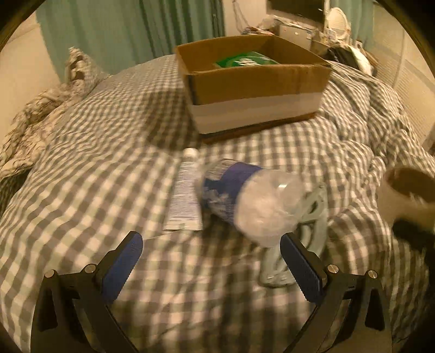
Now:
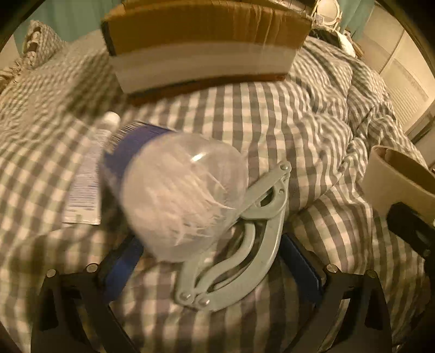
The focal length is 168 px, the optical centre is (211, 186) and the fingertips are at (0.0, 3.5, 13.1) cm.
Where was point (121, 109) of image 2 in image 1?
[195, 145]
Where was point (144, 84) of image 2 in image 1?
[217, 128]
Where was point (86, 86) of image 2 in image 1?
[156, 121]
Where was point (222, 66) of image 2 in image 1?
[272, 113]
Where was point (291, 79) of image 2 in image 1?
[320, 114]
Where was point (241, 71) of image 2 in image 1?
[284, 116]
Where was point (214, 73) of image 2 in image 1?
[267, 120]
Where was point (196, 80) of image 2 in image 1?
[253, 125]
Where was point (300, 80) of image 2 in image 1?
[327, 114]
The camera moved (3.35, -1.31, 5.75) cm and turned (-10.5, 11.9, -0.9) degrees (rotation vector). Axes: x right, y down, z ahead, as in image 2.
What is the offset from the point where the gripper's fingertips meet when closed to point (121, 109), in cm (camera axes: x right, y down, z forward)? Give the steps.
Match in image 1: (195, 145)
Lens distortion: too large to triangulate
Depth ≈ 15.7 cm
Right of the camera ≈ -10.3 cm
Down from the camera ≈ -8.8 cm
Offset = (right, down, depth) - fingertips = (-10.3, -8.8, 15.7) - (0.0, 3.5, 13.1) = (-10.3, -12.3, 2.6) cm
Would closing now pinch that exact spot? no
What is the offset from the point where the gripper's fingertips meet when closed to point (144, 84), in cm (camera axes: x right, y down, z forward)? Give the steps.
Match in image 1: (217, 128)
Lens distortion: too large to triangulate
Depth ≈ 13.6 cm
Right of the camera ≈ -6.7 cm
Down from the camera ≈ -10.2 cm
Offset = (right, down, depth) - fingertips = (-6.7, -10.2, 13.6) - (0.0, 3.5, 13.1) = (-6.7, -13.7, 0.5) cm
Would closing now pinch that exact spot? no
